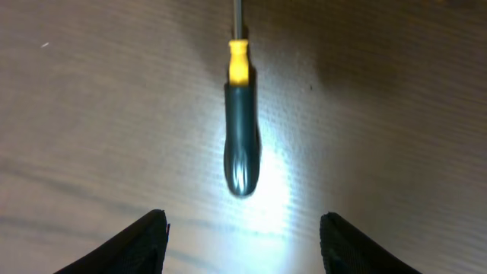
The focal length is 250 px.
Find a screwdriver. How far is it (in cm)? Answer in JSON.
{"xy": [242, 145], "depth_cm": 15.7}
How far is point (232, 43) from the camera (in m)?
0.137
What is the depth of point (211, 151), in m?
0.174
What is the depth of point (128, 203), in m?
0.200
